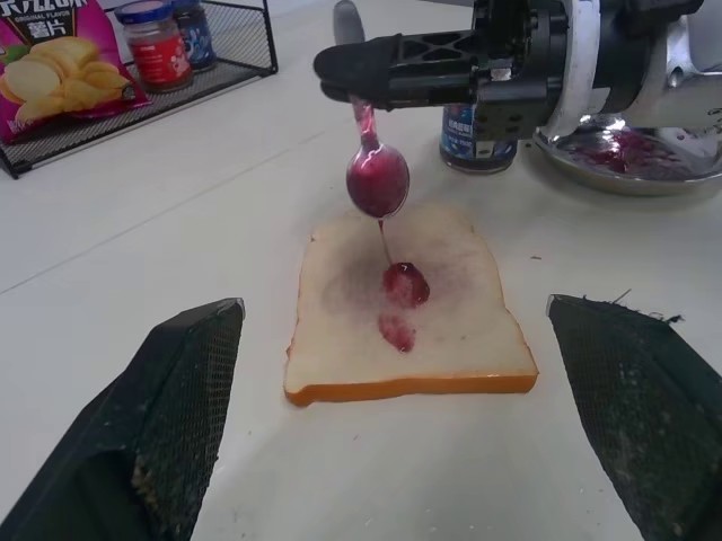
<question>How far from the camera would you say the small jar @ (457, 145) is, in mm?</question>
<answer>About 326mm.</answer>
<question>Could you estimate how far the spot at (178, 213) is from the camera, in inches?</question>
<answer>12.3in.</answer>
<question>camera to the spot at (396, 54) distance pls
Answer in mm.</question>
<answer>Its depth is about 199mm.</answer>
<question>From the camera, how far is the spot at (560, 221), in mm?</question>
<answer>It's roughly 283mm from the lens.</answer>
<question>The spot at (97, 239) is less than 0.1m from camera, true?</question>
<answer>no</answer>
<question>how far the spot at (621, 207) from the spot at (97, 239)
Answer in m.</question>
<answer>Just about 0.347m.</answer>
